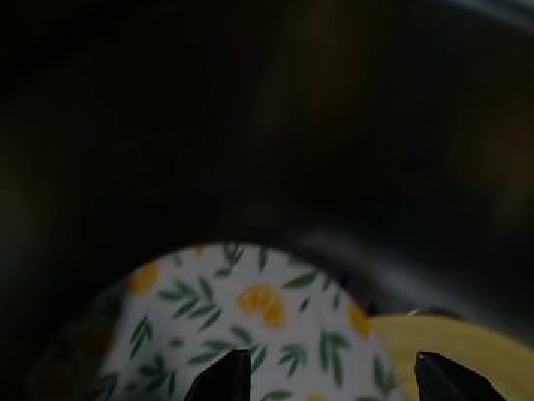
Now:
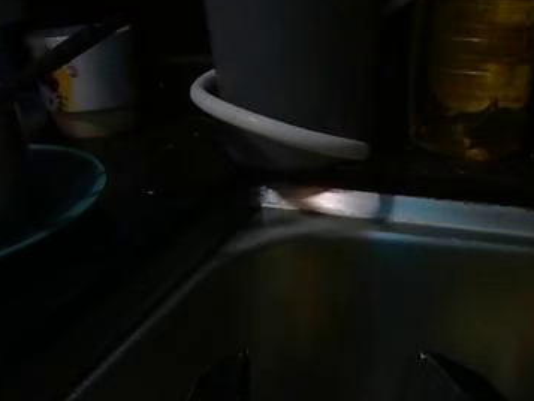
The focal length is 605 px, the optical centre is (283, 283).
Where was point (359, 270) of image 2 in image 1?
[408, 34]
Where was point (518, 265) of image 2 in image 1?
out of view
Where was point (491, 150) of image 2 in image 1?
out of view
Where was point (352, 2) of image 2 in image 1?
out of view
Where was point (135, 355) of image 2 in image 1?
[112, 52]
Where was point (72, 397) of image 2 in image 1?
[18, 79]
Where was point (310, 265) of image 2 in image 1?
[350, 10]
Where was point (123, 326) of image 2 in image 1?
[102, 6]
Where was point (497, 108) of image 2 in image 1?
out of view
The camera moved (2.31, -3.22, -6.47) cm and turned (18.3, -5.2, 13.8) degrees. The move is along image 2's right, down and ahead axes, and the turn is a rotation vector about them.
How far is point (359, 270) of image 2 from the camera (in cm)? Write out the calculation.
Same point in image 1: (408, 34)
Lens distortion: small
Corrected for the turn = (408, 34) rotated by (-18.3, 5.2, -13.8) degrees = (416, 209)
Disparity in y = 209 − 270 = -61 px
Pixels from centre = 209 − 283 = -74 px
Depth = (focal length × move down − pixels from centre × move ahead) ÷ disparity = (605 × (-3.22) − (-74) × (-6.47)) ÷ (-61) = (-1948.1 − 478.78) ÷ (-61) = -2426.88 ÷ (-61) = 39.8 cm
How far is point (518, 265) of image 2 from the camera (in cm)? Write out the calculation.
Same point in image 1: out of view, so can't triangulate
Depth ≈ 36.5 cm
